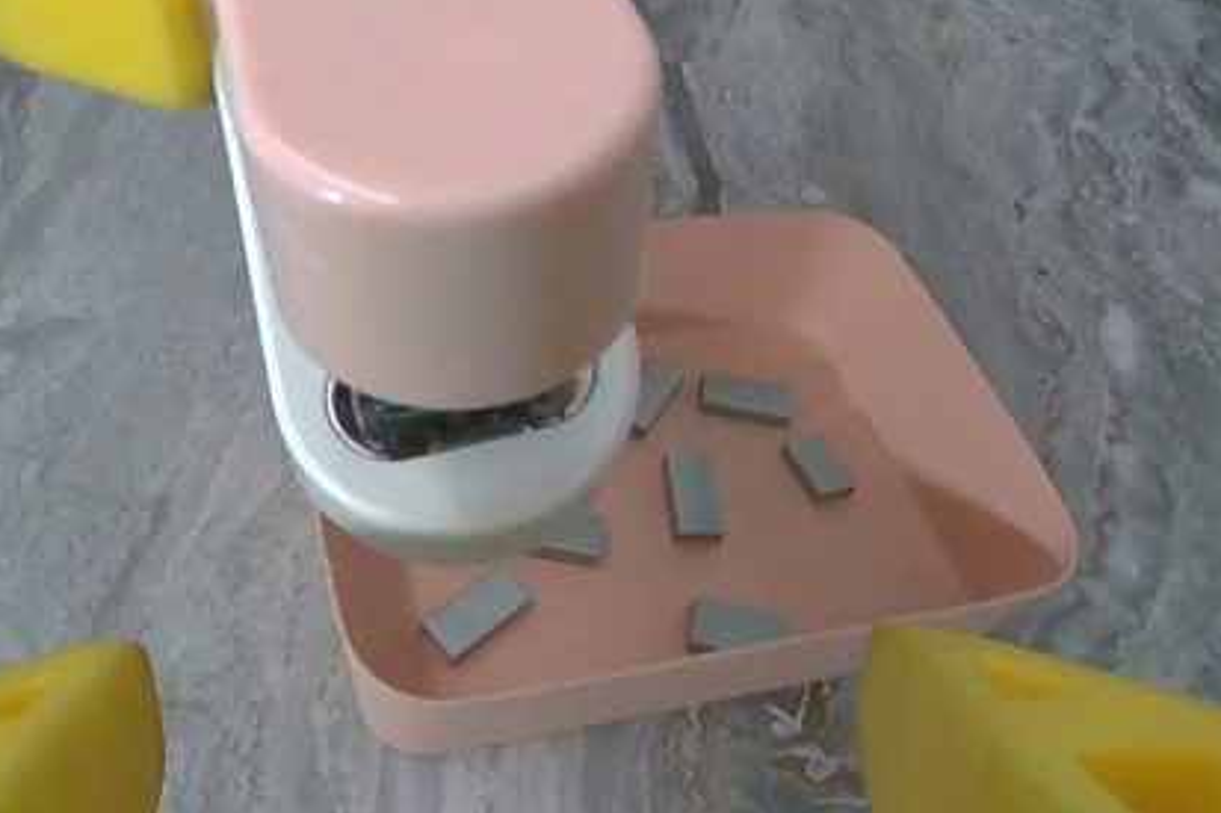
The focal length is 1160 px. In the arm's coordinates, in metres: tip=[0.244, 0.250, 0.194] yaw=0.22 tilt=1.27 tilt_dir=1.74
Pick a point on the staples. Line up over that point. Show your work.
Staples: at (693, 489)
Spot straight below the gripper: (510, 689)
Error right in the image ≈ 0.080 m
Error up in the image ≈ 0.145 m
Image right, in the arm's axes = (cos(yaw), sin(yaw)) = (cos(0.22), sin(0.22)) = (0.976, 0.218)
Image up, in the arm's axes = (-sin(yaw), cos(yaw)) = (-0.218, 0.976)
Move = error right × image right + error up × image up = 0.080 × (0.976, 0.218) + 0.145 × (-0.218, 0.976) = (0.046, 0.159) m
New position = tip + move = (0.244, 0.250) + (0.046, 0.159) = (0.290, 0.409) m
Length of the move = √(0.046² + 0.159²) = 0.166 m
Lined up before the move (within 0.02 m)? 0.166 ≥ 0.02, so no
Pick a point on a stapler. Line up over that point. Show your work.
Stapler: at (421, 45)
Spot straight below the gripper: (510, 689)
Error right in the image ≈ -0.014 m
Error up in the image ≈ 0.006 m
Image right, in the arm's axes = (cos(yaw), sin(yaw)) = (cos(0.22), sin(0.22)) = (0.976, 0.218)
Image up, in the arm's axes = (-sin(yaw), cos(yaw)) = (-0.218, 0.976)
Move = error right × image right + error up × image up = -0.014 × (0.976, 0.218) + 0.006 × (-0.218, 0.976) = (-0.015, 0.003) m
New position = tip + move = (0.244, 0.250) + (-0.015, 0.003) = (0.229, 0.253) m
Length of the move = √((-0.015)² + 0.003²) = 0.015 m
Lined up before the move (within 0.02 m)? 0.015 < 0.02, so yes
